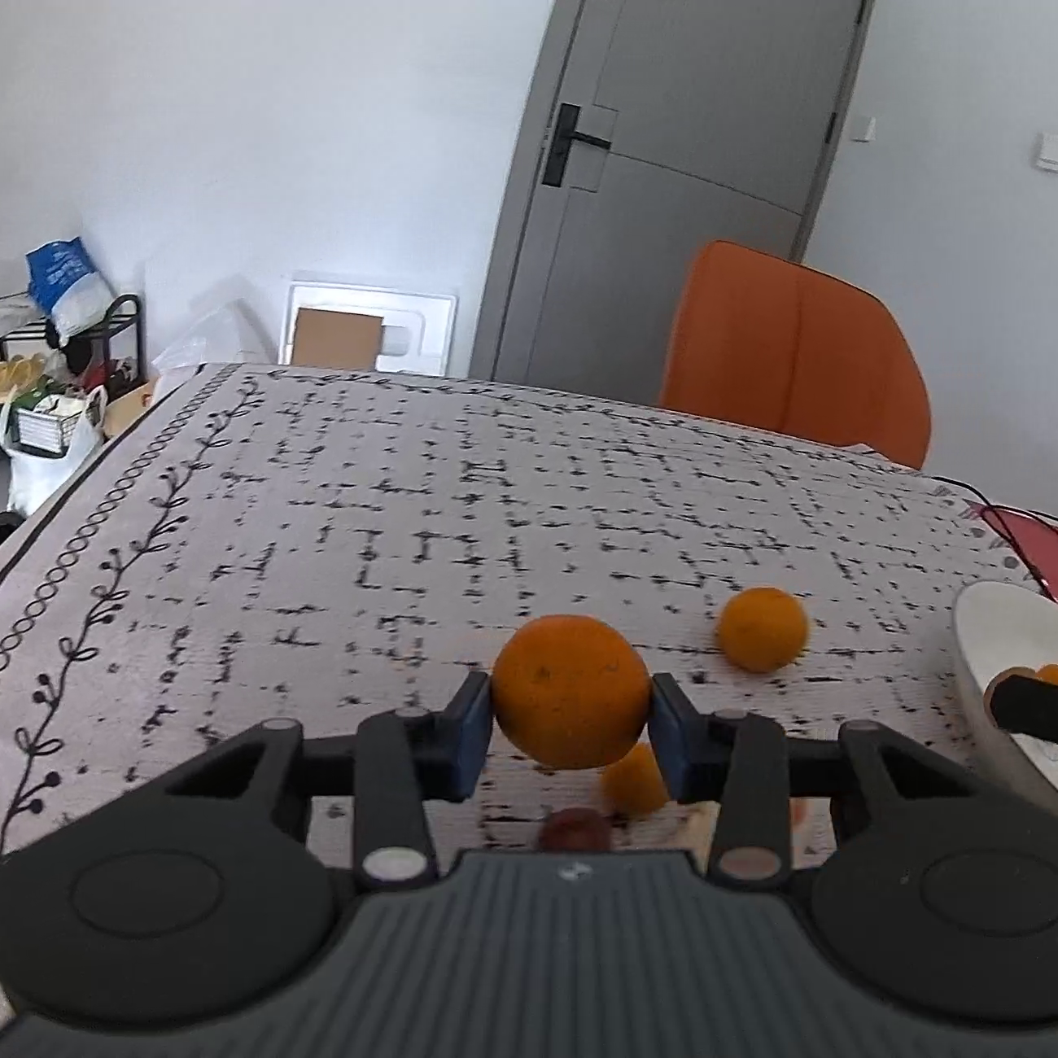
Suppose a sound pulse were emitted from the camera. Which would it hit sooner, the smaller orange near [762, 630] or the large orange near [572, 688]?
The large orange
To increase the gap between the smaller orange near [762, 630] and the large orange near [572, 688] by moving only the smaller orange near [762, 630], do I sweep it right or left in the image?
Right
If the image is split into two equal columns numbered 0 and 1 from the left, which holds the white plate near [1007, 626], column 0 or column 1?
Column 1
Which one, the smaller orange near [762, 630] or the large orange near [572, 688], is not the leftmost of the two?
The smaller orange
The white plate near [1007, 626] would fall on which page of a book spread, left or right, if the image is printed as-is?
Right
